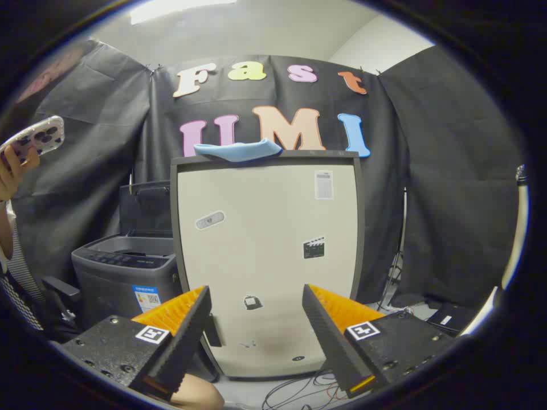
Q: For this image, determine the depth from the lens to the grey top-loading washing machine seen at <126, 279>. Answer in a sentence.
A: The grey top-loading washing machine seen at <126, 279> is at a depth of 253 millimeters.
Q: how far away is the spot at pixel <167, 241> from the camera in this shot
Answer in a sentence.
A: The distance between the lens and the spot at pixel <167, 241> is 482 millimeters.
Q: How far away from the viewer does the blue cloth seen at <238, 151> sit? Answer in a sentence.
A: From where the picture was taken, the blue cloth seen at <238, 151> is about 260 millimeters away.
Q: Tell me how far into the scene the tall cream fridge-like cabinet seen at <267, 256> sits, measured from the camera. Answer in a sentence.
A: Along the camera's viewing axis, the tall cream fridge-like cabinet seen at <267, 256> is 289 millimeters out.
